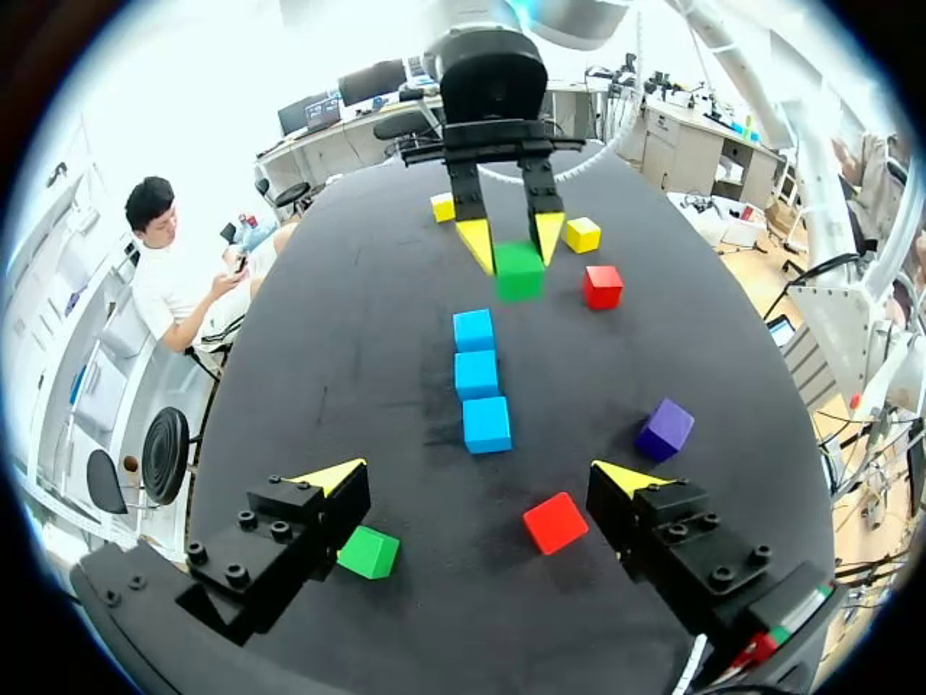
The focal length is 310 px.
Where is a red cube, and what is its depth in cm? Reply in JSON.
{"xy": [602, 285], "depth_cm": 25.8}
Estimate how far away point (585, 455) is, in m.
0.20
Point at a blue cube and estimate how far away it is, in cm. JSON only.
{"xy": [486, 430], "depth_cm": 19.5}
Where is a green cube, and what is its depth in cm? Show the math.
Position in the image: (518, 264)
Edge pixels: (495, 272), (543, 269)
Apparent size = √((543 − 495)² + (272 − 269)²) = 48 px
Real size ≈ 3.0 cm
Distance from the camera = focal length × real size ÷ apparent size = 310 × 3.0 ÷ 48 = 19.4 cm
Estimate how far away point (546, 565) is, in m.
0.16
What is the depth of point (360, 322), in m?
0.31
